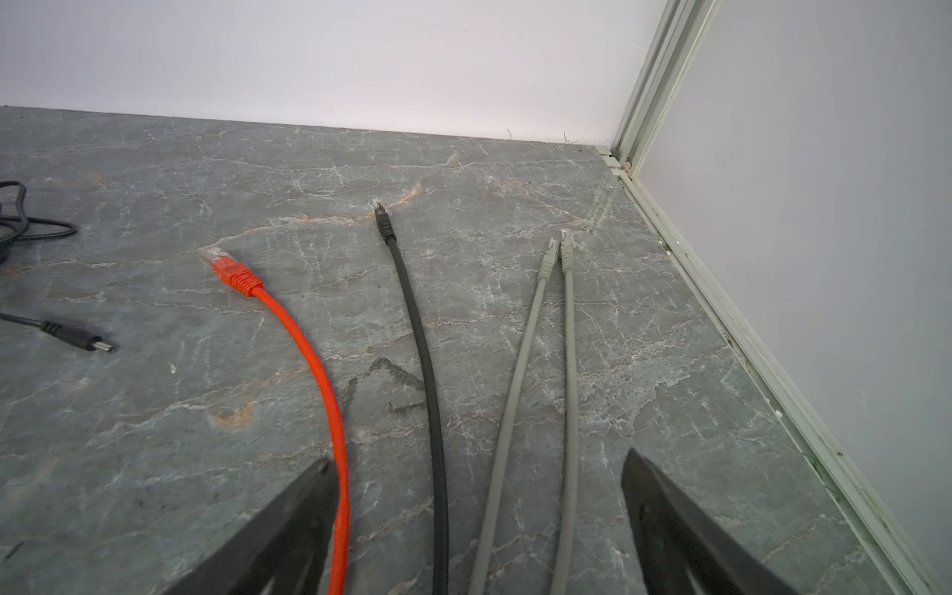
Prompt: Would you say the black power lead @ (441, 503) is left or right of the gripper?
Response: Confirmed: left.

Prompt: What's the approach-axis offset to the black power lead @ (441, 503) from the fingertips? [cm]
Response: Estimated 3.3cm.

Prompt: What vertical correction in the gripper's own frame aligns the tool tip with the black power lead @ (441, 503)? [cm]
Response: Move 6.3cm down.

